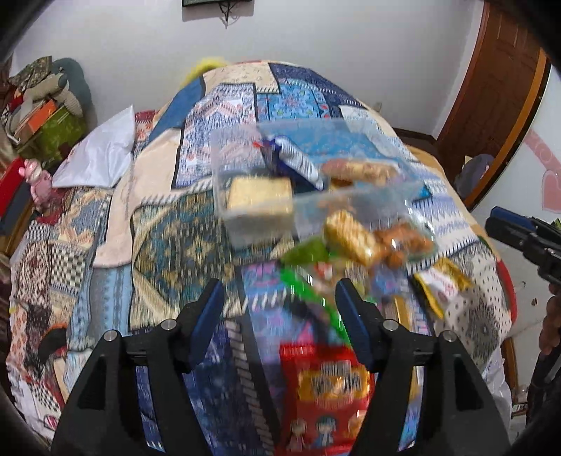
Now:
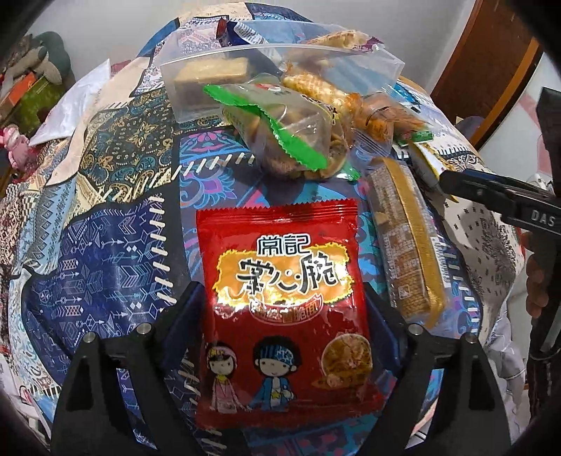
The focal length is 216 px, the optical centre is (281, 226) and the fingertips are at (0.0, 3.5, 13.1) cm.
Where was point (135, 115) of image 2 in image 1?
[186, 222]
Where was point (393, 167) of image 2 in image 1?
[400, 305]
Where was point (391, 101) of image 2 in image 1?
[409, 231]
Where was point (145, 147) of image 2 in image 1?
[206, 267]
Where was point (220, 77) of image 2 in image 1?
[271, 214]
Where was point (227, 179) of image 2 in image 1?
[286, 316]
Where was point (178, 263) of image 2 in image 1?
[260, 379]
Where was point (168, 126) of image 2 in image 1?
[225, 249]
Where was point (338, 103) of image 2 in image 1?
[369, 255]
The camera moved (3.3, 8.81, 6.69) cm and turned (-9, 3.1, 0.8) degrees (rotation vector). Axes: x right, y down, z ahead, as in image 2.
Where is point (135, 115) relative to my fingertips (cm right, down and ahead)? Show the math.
Match in image 1: (186, 222)
Lens distortion: too large to triangulate
Estimated depth: about 18.7 cm
Right of the camera: about -17.2 cm
Down from the camera: about -13.2 cm
From the fingertips = (right, down, depth) - fingertips = (-17.2, -13.2, 18.7) - (0.0, 3.5, 13.1) = (-17.2, -16.7, 5.6) cm
Would closing now pinch that exact spot? no
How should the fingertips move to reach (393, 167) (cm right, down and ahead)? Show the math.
Match in image 1: (400, 305)
Lens distortion: too large to triangulate
Estimated depth: about 12.8 cm
Right of the camera: about 7.6 cm
Down from the camera: about -4.0 cm
From the fingertips = (right, down, depth) - fingertips = (7.6, -4.0, 12.8) - (0.0, 3.5, 13.1) = (7.6, -7.5, -0.3) cm
Would closing now pinch that exact spot? no
